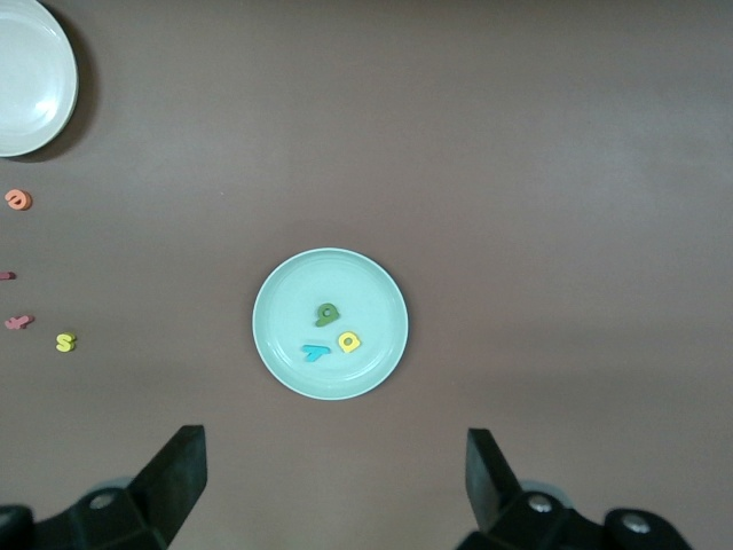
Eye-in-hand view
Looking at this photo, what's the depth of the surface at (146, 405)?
Roughly 24.1 inches
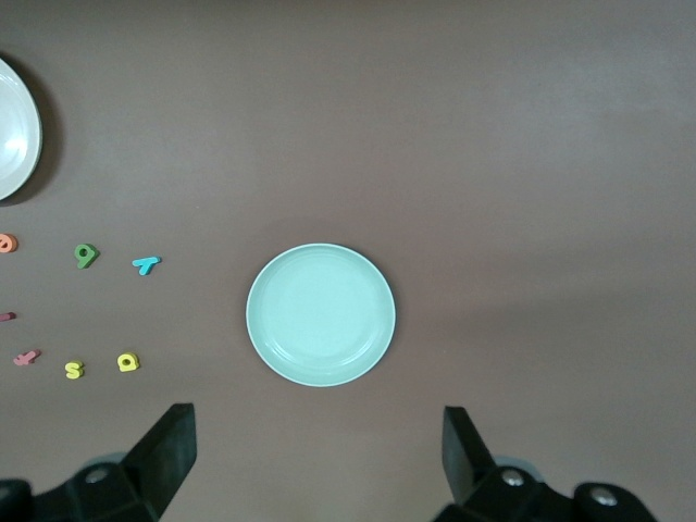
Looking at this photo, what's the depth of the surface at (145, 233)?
Roughly 22.4 inches
